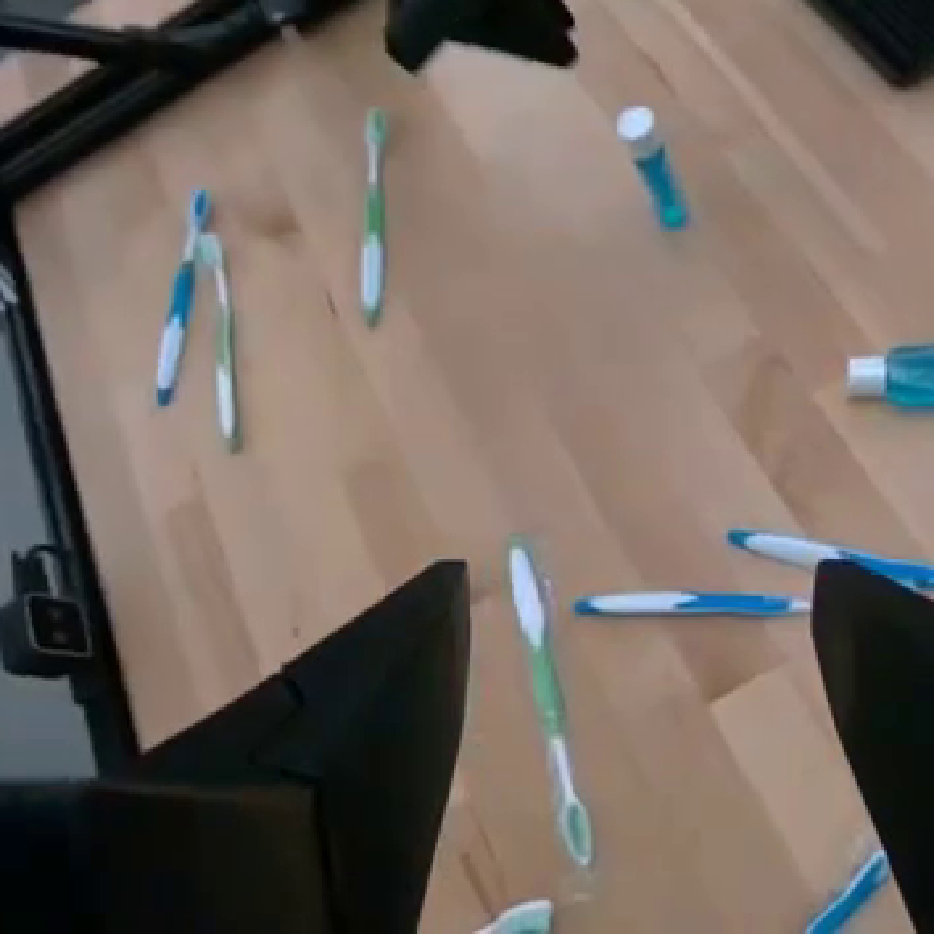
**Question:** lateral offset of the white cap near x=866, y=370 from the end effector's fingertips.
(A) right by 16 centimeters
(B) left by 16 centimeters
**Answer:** A

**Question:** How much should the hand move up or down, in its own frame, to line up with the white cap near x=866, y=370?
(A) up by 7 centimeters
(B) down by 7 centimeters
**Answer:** B

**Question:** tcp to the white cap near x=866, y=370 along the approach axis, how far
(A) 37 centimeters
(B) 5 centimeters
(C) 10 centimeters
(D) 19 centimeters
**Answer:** A

